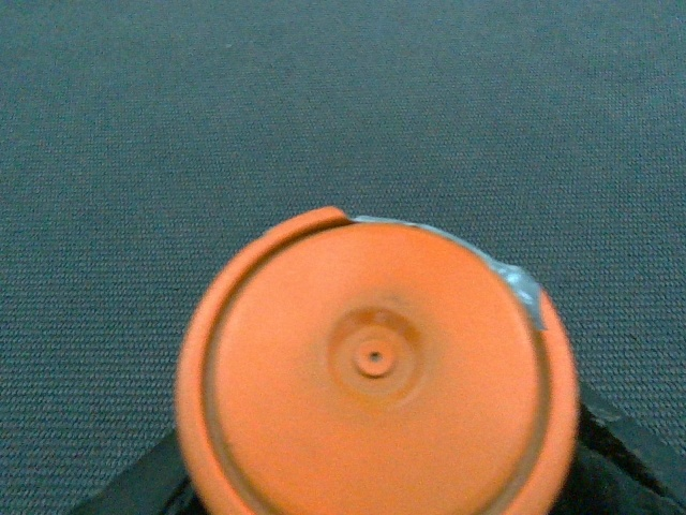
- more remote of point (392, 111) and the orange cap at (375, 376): point (392, 111)
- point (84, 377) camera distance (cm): 13.1
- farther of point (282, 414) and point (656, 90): point (656, 90)
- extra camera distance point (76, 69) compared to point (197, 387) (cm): 16.7
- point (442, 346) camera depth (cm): 6.3
